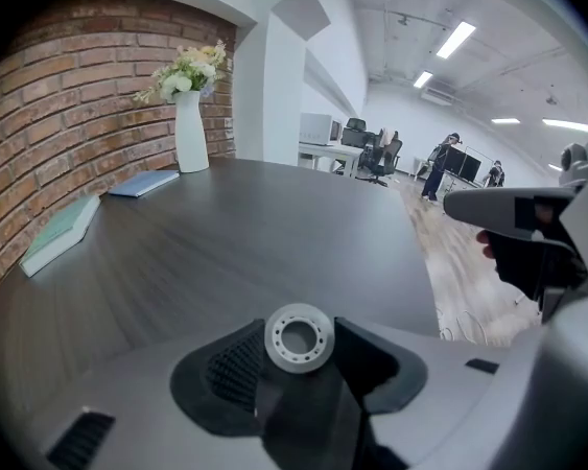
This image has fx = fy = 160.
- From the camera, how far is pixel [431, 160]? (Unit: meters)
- Maybe 2.37 meters.
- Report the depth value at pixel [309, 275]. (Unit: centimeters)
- Close to 14 centimeters.
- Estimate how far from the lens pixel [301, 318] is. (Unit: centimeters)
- 10 centimeters from the camera.
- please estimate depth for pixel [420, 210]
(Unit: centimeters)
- Maybe 218 centimeters.
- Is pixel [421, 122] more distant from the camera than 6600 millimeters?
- No.
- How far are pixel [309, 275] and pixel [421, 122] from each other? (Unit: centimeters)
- Straight line: 588 centimeters.
